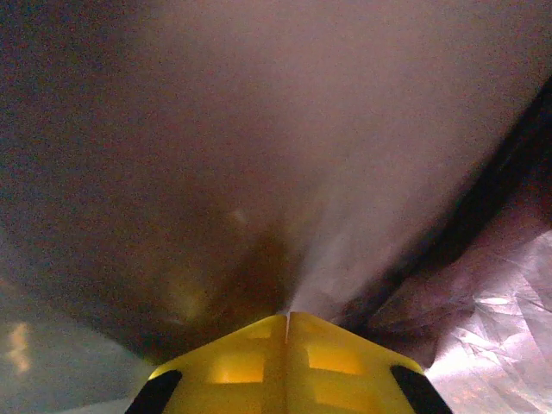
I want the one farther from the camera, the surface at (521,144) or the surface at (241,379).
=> surface at (521,144)
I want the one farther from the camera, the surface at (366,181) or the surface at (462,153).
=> surface at (462,153)
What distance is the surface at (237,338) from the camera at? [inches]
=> 3.0
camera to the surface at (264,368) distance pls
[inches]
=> 2.6
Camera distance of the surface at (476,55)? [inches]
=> 2.7
